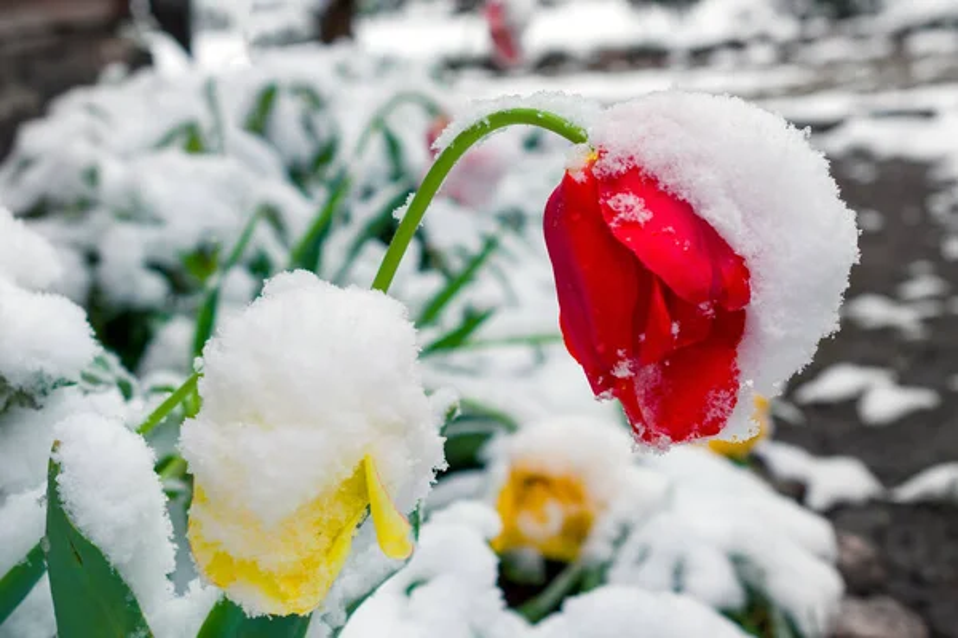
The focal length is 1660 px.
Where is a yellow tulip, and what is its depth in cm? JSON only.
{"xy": [294, 543], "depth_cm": 31.7}
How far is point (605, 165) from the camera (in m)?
0.35
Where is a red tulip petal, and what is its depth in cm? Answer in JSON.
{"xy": [594, 284], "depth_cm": 34.9}
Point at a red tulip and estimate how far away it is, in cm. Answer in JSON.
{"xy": [647, 302], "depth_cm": 34.7}
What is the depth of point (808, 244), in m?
0.34
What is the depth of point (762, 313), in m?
0.35
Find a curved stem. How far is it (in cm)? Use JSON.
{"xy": [447, 166], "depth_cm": 37.3}
